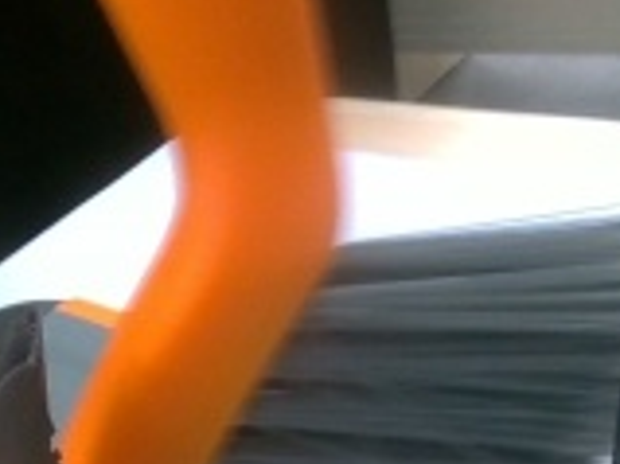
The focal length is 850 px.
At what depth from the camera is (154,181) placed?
1.736 feet

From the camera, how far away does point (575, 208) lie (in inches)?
15.70

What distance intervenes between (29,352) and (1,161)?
0.772 m

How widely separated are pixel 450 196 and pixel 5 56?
53.6 cm

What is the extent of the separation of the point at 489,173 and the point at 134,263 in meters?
0.193

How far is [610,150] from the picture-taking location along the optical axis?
18.49 inches

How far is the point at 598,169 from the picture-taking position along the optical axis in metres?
0.454

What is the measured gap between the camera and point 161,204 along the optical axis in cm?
50.3

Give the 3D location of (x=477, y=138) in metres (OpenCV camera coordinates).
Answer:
(0.098, -0.054, 0.516)

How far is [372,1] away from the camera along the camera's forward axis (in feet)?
4.255

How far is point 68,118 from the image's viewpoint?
86.9 centimetres

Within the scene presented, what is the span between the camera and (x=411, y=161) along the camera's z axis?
0.476 meters

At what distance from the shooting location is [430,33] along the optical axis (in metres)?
1.633

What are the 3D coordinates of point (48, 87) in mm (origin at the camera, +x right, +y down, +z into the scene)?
(-262, -143, 847)

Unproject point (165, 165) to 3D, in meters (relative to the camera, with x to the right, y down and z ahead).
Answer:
(-0.094, -0.042, 0.549)
